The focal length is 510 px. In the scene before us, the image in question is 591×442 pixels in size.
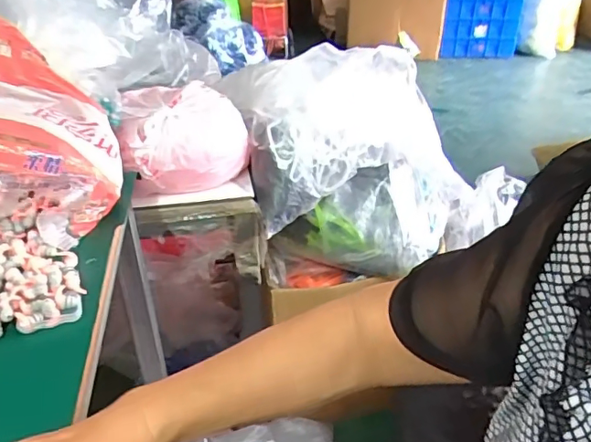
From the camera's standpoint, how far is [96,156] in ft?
2.07

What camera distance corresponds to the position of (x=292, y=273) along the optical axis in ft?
3.32

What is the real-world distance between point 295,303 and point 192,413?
0.60 metres

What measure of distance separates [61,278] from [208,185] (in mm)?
352

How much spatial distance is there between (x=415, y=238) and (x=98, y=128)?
58.7cm

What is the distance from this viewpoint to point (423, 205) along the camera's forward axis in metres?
1.04

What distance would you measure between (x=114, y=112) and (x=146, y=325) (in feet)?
1.22

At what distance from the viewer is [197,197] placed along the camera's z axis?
83.1 centimetres

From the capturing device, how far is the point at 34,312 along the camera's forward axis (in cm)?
47.1

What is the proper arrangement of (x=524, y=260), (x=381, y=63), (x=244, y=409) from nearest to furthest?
1. (x=524, y=260)
2. (x=244, y=409)
3. (x=381, y=63)

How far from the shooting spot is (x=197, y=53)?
1066mm

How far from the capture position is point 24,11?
867 millimetres

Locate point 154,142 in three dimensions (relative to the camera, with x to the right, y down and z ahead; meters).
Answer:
(-0.211, -0.117, 0.760)

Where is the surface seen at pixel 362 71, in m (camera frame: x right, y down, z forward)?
(0.140, -0.311, 1.059)

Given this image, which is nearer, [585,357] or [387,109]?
[585,357]

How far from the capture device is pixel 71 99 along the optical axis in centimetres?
66.6

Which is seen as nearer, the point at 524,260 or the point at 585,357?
the point at 585,357

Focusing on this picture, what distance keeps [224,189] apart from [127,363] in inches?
26.81

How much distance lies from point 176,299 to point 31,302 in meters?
0.84

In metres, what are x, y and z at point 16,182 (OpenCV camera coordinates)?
(-0.305, -0.043, 0.558)

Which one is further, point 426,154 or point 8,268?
point 426,154

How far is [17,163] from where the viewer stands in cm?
55.7

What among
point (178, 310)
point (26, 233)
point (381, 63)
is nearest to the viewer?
point (26, 233)
